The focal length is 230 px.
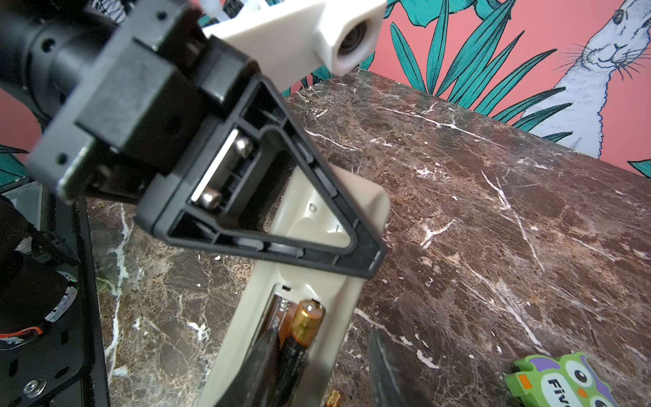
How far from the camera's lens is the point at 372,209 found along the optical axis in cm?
10.2

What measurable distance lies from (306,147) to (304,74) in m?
0.061

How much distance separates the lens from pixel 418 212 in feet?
1.082

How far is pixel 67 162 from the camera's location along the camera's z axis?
60 mm

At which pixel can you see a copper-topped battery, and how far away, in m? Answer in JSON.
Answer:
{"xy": [305, 326], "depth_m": 0.089}

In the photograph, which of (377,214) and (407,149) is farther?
(407,149)

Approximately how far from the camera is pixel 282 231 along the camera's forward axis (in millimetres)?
101

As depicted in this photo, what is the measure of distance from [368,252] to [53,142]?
0.330 feet

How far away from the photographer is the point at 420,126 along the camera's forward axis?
47.1 cm

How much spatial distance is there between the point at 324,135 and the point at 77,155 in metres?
0.432

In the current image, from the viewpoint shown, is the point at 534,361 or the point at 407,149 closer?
the point at 534,361

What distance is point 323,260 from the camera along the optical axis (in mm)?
92

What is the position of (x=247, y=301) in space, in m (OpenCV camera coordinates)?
(-0.033, 0.037, 0.100)

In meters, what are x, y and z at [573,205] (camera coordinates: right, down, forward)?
(0.359, -0.008, 0.326)

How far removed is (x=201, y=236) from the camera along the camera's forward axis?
0.276 ft

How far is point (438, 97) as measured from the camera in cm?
58.5

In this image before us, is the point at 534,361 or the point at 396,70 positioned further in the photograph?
the point at 396,70

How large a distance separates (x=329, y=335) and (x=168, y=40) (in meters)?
0.111
